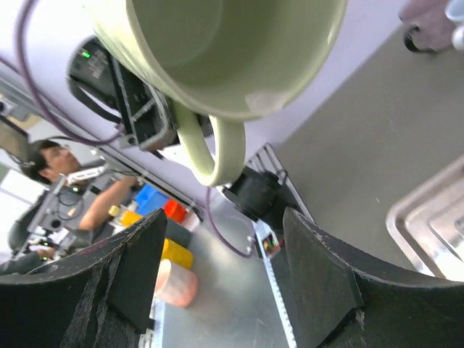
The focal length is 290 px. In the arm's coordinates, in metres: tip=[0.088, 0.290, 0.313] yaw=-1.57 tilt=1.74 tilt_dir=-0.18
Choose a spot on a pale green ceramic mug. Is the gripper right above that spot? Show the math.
Pale green ceramic mug: at (234, 59)
Spot straight below the gripper: below the image
Offset right in the image ≈ 0.052 m
Offset up in the image ≈ 0.039 m
Image right, in the arm's axes = (cos(yaw), sin(yaw)) = (cos(-1.57), sin(-1.57)) = (0.001, -1.000)
Image up, in the arm's axes = (-sin(yaw), cos(yaw)) = (1.000, 0.001)
Move = offset right × image right + offset up × image up = 0.052 × (0.001, -1.000) + 0.039 × (1.000, 0.001) = (0.039, -0.052) m
Target = tip + move = (0.088, 0.290) + (0.039, -0.052) = (0.127, 0.238) m
Distance to move = √(0.039² + (-0.052)²) = 0.065 m
Lined up (within 0.02 m)? 0.065 ≥ 0.02, so no
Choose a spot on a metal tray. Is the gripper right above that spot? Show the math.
Metal tray: at (425, 221)
Spot straight below the gripper: below the image
Offset right in the image ≈ 0.066 m
Offset up in the image ≈ 0.155 m
Image right, in the arm's axes = (cos(yaw), sin(yaw)) = (cos(-1.57), sin(-1.57)) = (0.001, -1.000)
Image up, in the arm's axes = (-sin(yaw), cos(yaw)) = (1.000, 0.001)
Move = offset right × image right + offset up × image up = 0.066 × (0.001, -1.000) + 0.155 × (1.000, 0.001) = (0.155, -0.066) m
Target = tip + move = (0.088, 0.290) + (0.155, -0.066) = (0.243, 0.224) m
Distance to move = √(0.155² + (-0.066)²) = 0.168 m
Lined up (within 0.02 m)? 0.168 ≥ 0.02, so no
